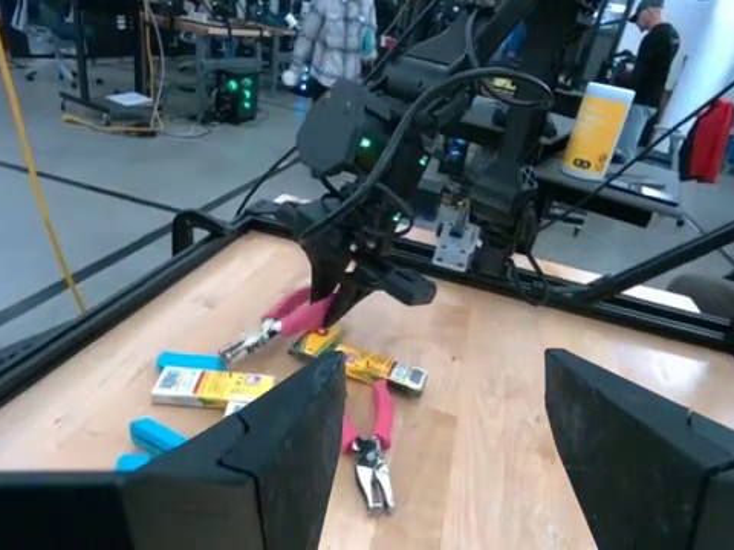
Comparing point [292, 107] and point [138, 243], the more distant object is point [292, 107].
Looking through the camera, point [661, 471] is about 2.5 in away.
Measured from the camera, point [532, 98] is 22.8 in away.
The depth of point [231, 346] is 18.6 in.
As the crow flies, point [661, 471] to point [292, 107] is 234.0 in.
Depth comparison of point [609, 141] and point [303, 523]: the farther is point [609, 141].
